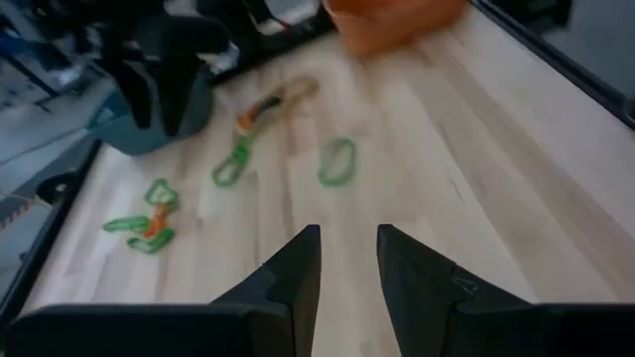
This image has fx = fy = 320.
For alignment with the orange basket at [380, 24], the direction of travel is right.
The approach-axis offset between the TCP and the orange basket is 40 cm.
For the jaws to point directly at the orange basket, the camera frame direction is up.
